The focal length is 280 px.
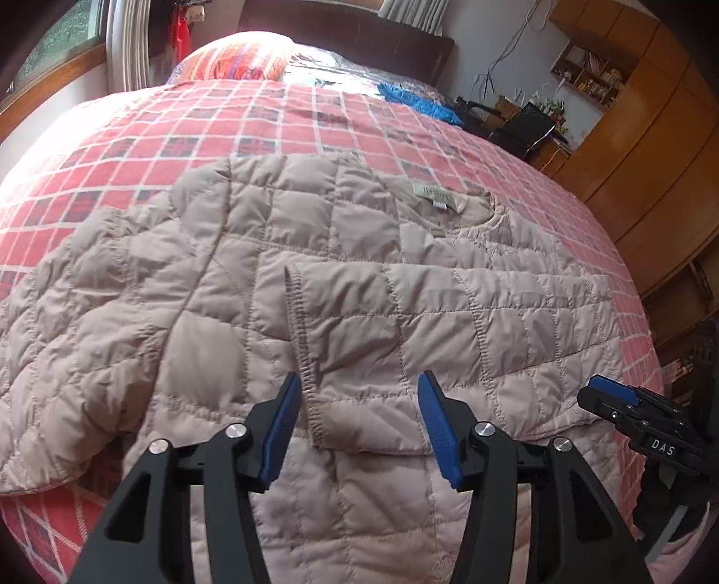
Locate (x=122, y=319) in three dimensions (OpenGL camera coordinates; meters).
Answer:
(-0.131, -0.008, -0.111)

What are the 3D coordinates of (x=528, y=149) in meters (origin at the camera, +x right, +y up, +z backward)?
(1.285, 1.188, -1.552)

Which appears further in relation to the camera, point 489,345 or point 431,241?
point 431,241

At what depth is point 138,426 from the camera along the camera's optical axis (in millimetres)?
97

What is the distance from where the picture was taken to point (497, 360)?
0.178 meters

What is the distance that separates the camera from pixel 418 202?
0.251m

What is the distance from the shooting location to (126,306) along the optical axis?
11.6 centimetres

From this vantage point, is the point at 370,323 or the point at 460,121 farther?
the point at 460,121

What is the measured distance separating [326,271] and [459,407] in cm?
10.3

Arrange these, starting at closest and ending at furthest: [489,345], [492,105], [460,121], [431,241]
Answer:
[489,345], [431,241], [460,121], [492,105]

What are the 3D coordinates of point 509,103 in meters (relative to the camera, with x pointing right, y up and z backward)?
(1.423, 1.920, -1.786)

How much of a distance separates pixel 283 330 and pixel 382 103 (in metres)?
0.476

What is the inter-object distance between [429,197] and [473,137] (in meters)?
0.368

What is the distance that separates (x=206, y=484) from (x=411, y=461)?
0.117 m

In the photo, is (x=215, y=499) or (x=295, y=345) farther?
(x=295, y=345)

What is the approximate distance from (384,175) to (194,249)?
0.634 ft

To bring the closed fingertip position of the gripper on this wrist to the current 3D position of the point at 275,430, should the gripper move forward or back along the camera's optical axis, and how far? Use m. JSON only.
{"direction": "back", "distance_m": 0.052}

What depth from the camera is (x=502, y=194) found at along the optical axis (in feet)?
1.169

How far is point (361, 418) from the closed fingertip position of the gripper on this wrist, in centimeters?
2.3

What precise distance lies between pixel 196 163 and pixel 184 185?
2.34 inches

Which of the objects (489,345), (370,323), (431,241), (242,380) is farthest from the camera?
(431,241)

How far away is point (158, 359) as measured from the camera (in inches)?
4.39

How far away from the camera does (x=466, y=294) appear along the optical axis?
18.6 cm

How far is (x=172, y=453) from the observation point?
0.060 meters

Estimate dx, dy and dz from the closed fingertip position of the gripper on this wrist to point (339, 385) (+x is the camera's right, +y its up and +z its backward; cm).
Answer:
(-1.0, -0.6, -0.6)

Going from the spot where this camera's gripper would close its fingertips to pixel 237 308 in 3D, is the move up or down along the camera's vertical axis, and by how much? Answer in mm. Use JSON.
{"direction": "up", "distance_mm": 33}

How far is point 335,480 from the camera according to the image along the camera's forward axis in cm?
11.8
